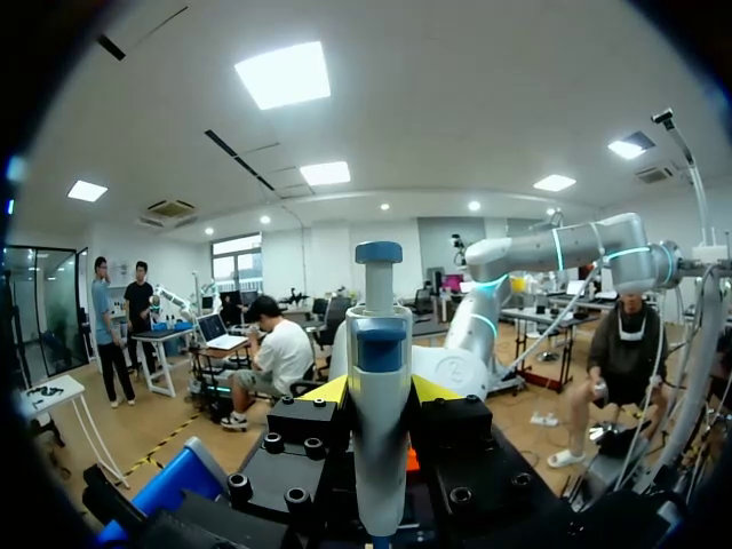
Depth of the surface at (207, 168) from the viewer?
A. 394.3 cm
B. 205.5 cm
B
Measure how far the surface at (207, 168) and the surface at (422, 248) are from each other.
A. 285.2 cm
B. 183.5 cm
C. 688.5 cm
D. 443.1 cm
D
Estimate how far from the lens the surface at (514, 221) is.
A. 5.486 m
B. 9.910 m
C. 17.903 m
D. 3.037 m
A
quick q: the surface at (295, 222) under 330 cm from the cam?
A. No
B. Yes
A
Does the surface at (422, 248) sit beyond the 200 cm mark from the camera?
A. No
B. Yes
B
